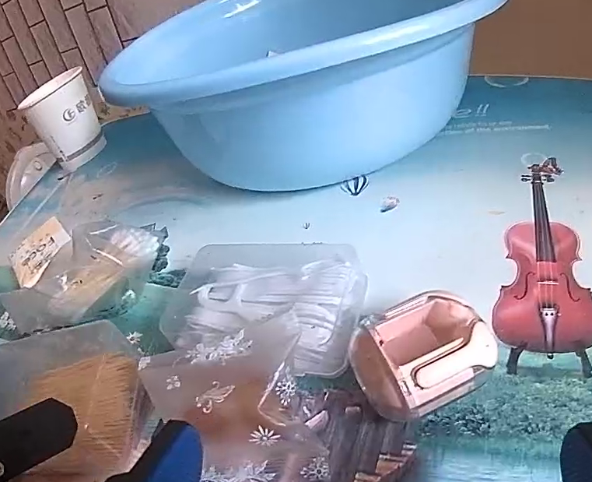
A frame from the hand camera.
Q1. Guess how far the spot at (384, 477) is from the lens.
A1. 5.7 in

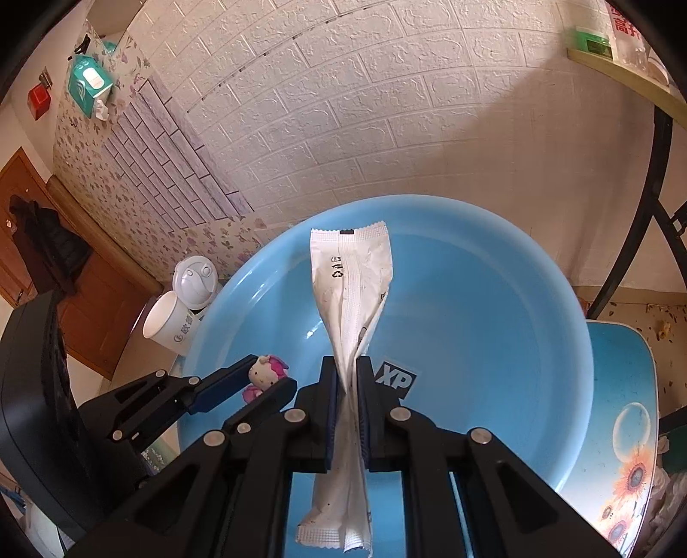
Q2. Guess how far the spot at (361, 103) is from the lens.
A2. 16.7 in

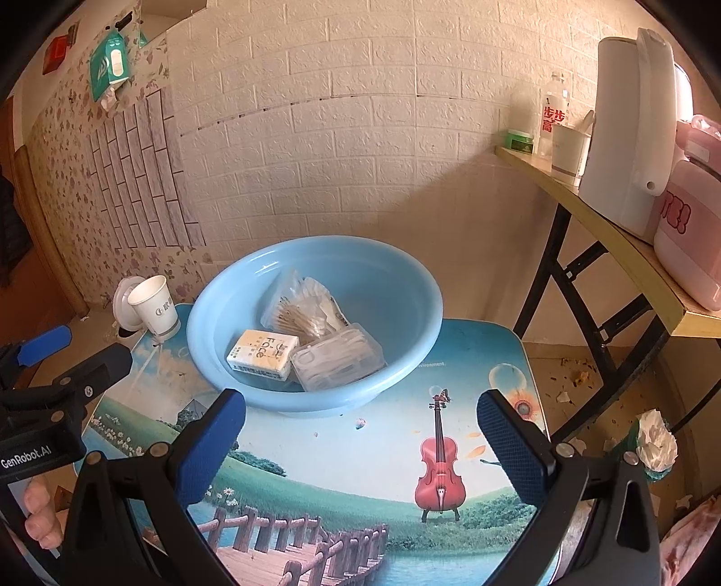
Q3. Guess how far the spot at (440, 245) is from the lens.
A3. 29.1 in

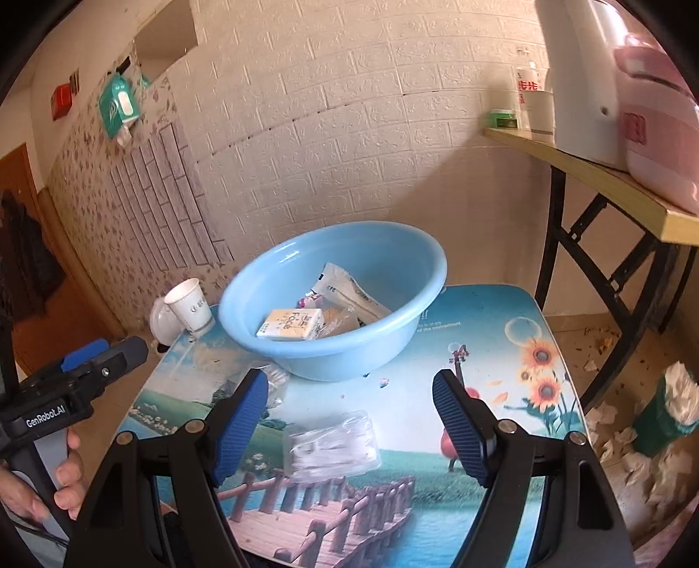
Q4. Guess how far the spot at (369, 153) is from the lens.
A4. 25.1 in

